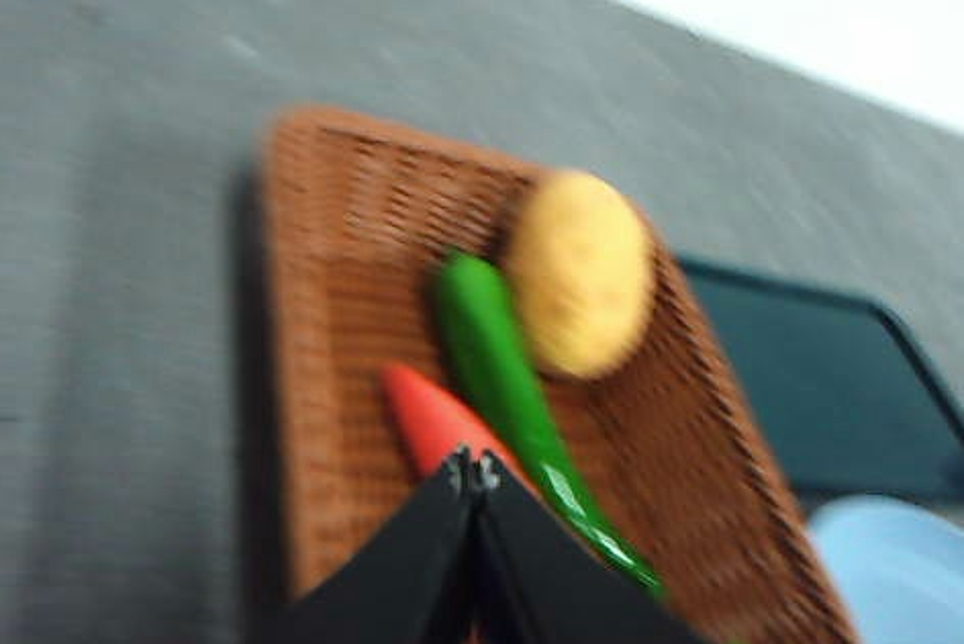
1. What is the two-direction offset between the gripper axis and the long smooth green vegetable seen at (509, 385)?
right by 0.014 m and down by 0.083 m
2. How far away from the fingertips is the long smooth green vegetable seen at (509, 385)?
around 0.217 m
